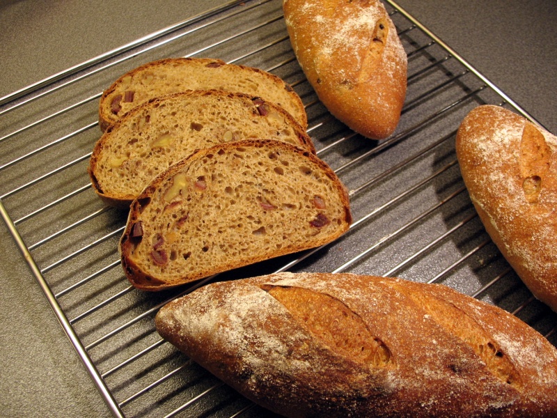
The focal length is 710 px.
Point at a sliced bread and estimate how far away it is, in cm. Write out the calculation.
Pixel: (230, 212)
Endpoints: (120, 246), (339, 181)
Size in the image = sqrt((339 - 120)^2 + (246 - 181)^2) = 228 px
True size ≈ 12.0 cm
Depth = focal length * true size / size in the image = 710 * 12.0 / 228 = 37.4 cm
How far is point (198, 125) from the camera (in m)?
0.40
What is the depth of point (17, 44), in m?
0.47
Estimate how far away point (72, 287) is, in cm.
37.4
